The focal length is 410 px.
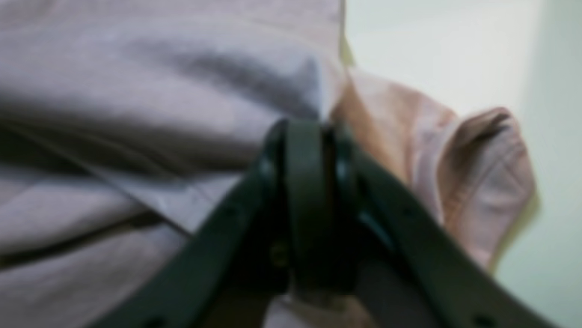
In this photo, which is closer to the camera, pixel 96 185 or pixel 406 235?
pixel 406 235

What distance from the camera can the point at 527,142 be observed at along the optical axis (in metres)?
0.17

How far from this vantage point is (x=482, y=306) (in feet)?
0.19

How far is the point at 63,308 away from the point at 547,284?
19.4 cm

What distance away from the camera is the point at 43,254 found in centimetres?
16.0

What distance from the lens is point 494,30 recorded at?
7.15 inches

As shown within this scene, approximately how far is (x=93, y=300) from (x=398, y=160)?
12.6cm

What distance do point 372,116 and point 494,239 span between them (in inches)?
2.74

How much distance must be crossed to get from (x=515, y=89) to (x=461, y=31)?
36mm

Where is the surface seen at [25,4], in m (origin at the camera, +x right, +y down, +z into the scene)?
(-0.105, -0.063, 0.174)

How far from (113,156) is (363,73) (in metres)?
0.10

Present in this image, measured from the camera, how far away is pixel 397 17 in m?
0.18

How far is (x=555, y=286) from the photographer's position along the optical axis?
6.51 inches

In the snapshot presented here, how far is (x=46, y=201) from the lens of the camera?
0.16 metres

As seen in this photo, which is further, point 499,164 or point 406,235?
point 499,164

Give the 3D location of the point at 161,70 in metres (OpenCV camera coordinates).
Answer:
(-0.046, -0.033, 0.154)

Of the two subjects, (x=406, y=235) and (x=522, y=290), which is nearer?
(x=406, y=235)

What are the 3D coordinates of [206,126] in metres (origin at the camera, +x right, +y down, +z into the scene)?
(-0.029, -0.013, 0.145)

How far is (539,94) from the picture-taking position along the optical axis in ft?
0.58

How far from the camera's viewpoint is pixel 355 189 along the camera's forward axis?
91mm

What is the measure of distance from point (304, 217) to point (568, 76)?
6.33 inches
